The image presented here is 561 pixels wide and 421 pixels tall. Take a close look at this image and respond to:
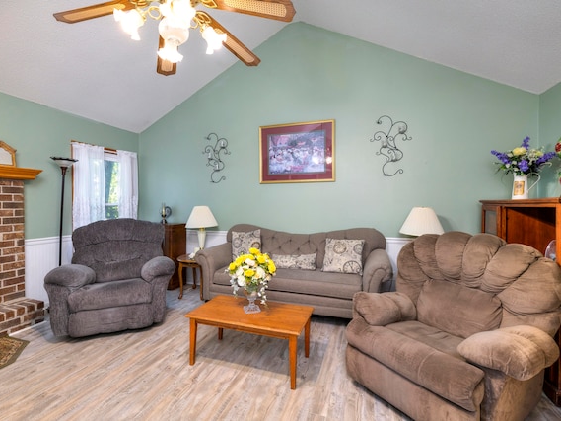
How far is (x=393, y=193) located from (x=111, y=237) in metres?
3.33

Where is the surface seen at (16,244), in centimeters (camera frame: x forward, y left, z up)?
(293, 276, -35)

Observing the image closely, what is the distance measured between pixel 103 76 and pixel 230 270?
2807 mm

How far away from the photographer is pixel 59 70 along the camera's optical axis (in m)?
2.92

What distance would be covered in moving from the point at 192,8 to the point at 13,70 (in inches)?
98.5

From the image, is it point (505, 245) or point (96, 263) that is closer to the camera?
point (505, 245)

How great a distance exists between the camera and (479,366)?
143cm

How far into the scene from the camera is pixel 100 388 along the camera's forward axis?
74.4 inches

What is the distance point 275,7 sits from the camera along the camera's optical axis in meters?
1.52

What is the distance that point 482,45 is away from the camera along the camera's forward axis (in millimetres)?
2608

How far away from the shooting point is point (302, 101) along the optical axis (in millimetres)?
3774

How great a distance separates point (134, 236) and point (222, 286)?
1190 millimetres

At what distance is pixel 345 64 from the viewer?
3.57m

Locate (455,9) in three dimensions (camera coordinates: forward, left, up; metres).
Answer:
(2.30, -1.41, 1.62)

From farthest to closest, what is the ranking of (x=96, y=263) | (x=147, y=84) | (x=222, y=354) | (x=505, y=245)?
(x=147, y=84), (x=96, y=263), (x=222, y=354), (x=505, y=245)

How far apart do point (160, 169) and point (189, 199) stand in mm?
726

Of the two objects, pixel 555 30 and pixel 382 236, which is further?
pixel 382 236

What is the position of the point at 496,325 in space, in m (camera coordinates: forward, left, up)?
(1.74, -1.31, -0.70)

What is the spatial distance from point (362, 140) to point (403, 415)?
9.21ft

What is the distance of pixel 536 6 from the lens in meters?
1.96

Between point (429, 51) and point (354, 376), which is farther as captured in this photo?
point (429, 51)

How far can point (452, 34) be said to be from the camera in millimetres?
2636

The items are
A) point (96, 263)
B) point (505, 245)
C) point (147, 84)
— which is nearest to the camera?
point (505, 245)
